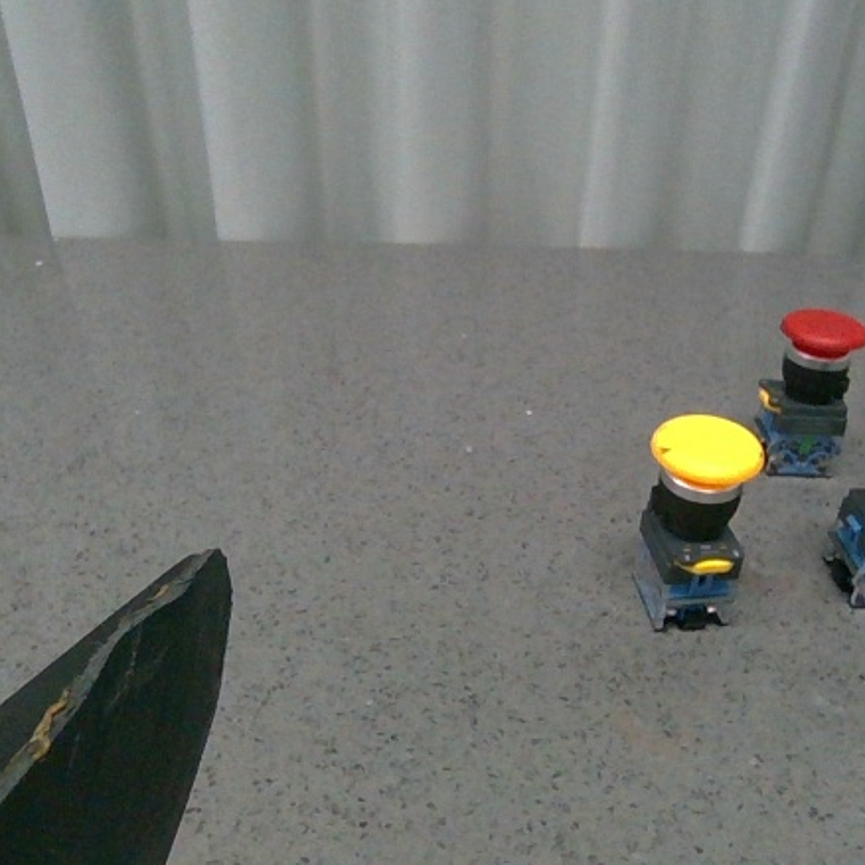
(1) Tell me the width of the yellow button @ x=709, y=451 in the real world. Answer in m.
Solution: Around 0.039 m, I'd say.
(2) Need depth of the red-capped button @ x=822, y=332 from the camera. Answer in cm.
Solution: The camera is 35.3 cm from the red-capped button @ x=822, y=332.
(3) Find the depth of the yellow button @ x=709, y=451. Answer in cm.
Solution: Depth: 27.0 cm.
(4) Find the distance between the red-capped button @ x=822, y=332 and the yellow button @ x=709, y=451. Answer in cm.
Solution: Close to 12.2 cm.
